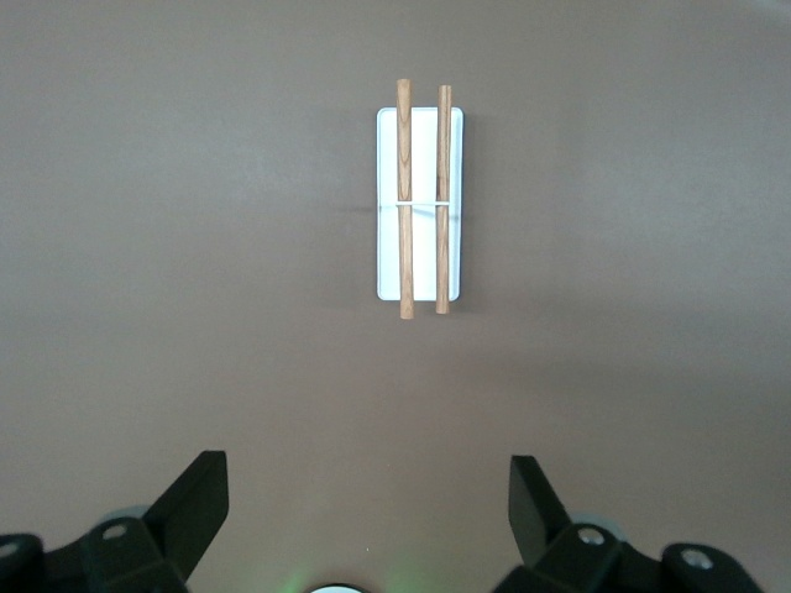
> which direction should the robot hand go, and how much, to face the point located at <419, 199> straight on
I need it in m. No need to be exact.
right: 0.03 metres, up: 0.14 metres
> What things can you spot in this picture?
I can see a white rectangular item, two wooden rods, a thin white crosspiece, two black gripper fingers and part of a round white thing with a dark rim at the bottom edge.
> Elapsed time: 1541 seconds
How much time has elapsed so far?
So far, 1541 seconds have elapsed.
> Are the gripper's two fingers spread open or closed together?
The two black fingers are spread open, with a wide gap between them.
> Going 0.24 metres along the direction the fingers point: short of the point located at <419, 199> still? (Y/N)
Y
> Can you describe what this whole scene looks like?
A white rectangular item with rounded corners and two wooden rods running along it sits on a plain grayish-brown surface. Two black gripper fingers reach in from the bottom corners, and a faint green glow shows near the bottom edge.
